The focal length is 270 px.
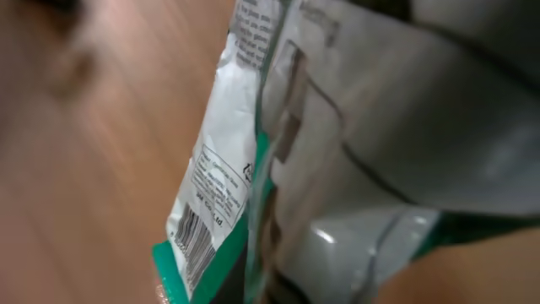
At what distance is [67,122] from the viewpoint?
0.259 m

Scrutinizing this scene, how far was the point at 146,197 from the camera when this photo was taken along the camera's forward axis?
28.0cm

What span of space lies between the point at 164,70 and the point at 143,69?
22 millimetres

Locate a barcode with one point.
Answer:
(193, 241)

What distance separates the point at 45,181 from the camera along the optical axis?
0.806 feet

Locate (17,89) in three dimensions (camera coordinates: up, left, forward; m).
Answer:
(0.056, 0.227, 0.246)

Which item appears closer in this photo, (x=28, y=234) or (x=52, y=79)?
(x=28, y=234)

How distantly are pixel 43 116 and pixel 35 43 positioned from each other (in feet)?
0.231

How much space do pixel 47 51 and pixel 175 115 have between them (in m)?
0.129

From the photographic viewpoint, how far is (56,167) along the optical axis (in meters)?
0.250

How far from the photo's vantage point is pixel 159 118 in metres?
0.297

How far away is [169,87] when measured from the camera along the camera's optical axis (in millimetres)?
306

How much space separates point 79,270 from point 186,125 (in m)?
0.172

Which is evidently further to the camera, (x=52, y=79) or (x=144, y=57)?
(x=144, y=57)

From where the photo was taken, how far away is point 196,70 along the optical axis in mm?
323

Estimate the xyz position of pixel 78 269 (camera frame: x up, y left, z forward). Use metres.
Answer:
(-0.108, 0.172, 0.247)

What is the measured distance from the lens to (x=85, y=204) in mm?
256

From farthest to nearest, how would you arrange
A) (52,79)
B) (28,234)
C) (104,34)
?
(104,34) > (52,79) > (28,234)
